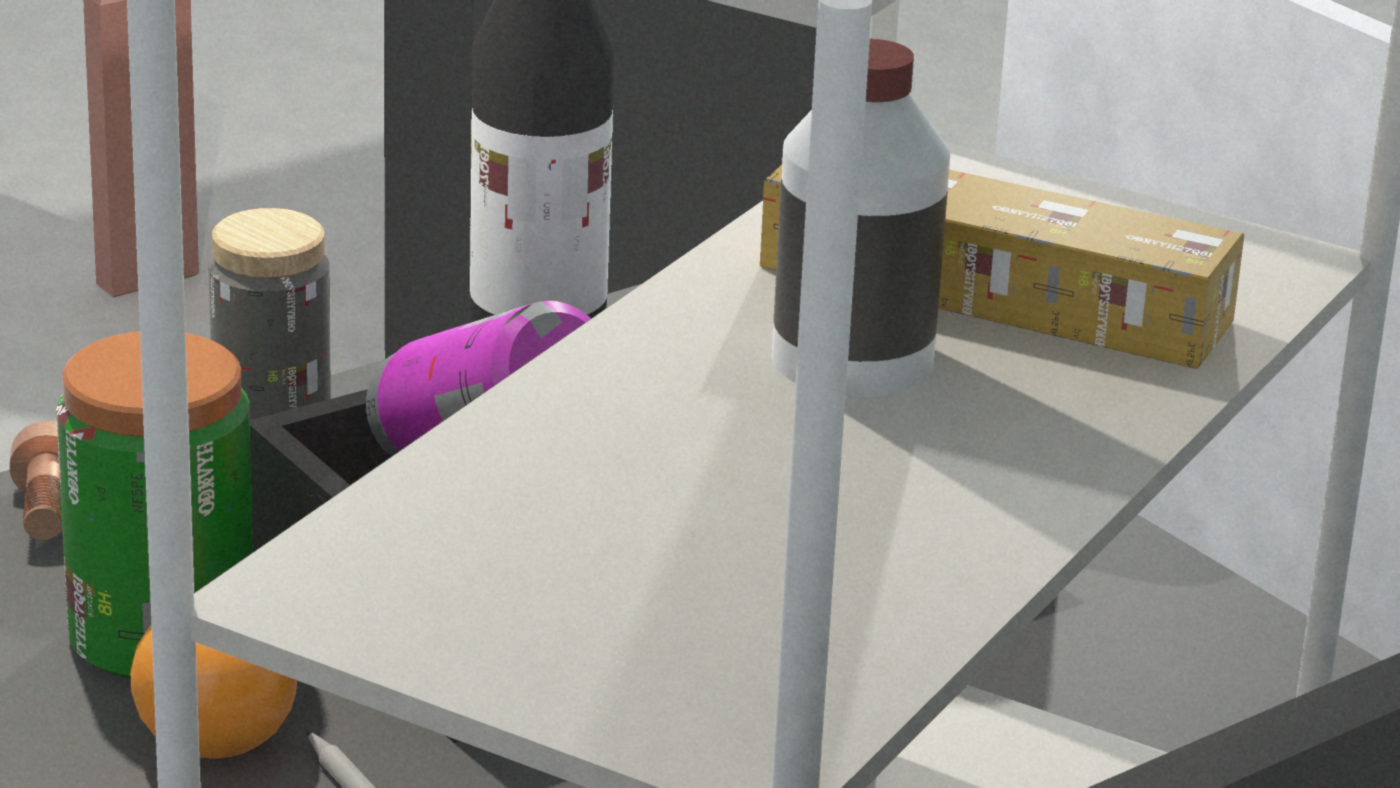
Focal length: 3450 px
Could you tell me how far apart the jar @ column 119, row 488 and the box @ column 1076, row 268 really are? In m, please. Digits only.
0.48
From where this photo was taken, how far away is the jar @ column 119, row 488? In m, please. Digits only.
1.57
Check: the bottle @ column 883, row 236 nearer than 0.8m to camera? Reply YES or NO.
NO
